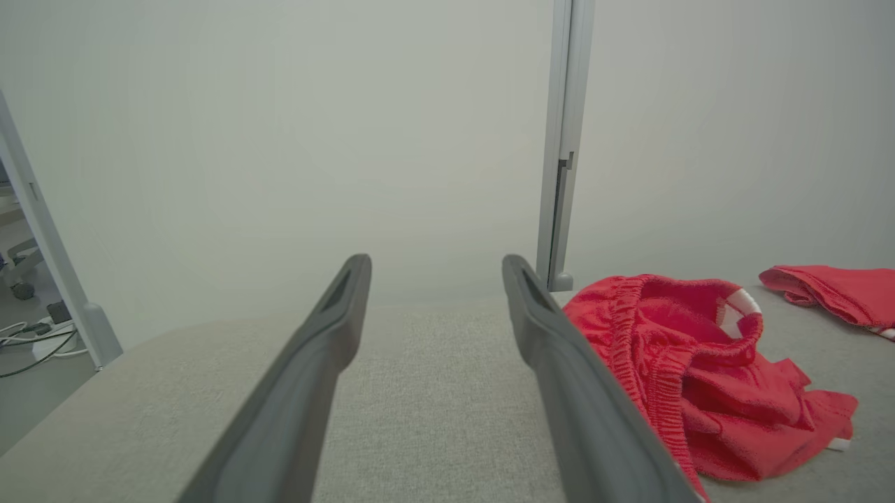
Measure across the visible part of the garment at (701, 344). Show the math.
Physical span ≈ 15.1 cm
Opposite edges: (650, 275), (793, 468)
Span in the image = √((793 − 650)² + (468 − 275)²) = 240 px
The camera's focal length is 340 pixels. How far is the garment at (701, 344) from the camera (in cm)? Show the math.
Depth = focal length × physical span / span in the image = 340 × 15.1 / 240 = 21.4 cm
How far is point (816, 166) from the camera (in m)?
0.689
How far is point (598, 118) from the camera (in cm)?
63.4
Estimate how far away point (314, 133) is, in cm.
60.8
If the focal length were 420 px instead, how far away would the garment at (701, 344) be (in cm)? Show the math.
Depth = focal length × physical span / span in the image = 420 × 15.1 / 240 = 26.4 cm
